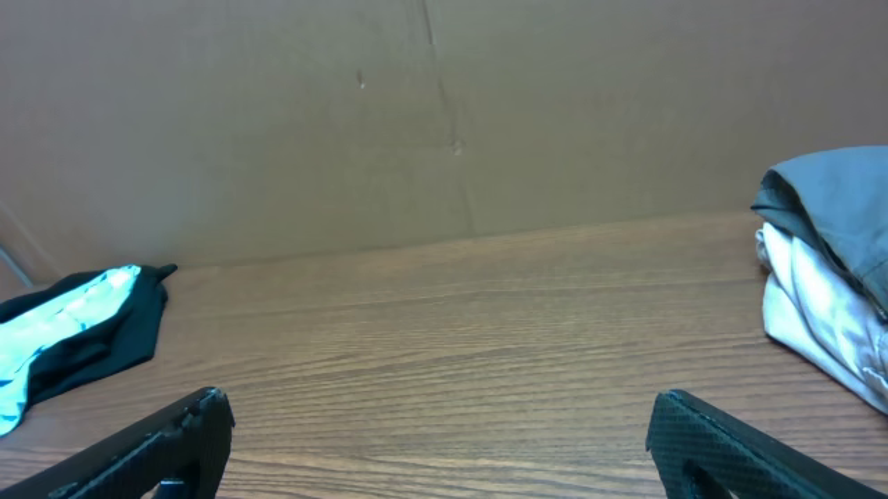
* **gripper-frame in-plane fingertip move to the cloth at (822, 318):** Right 26.2 cm, down 10.1 cm.
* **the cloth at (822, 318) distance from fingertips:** 33.9 cm.
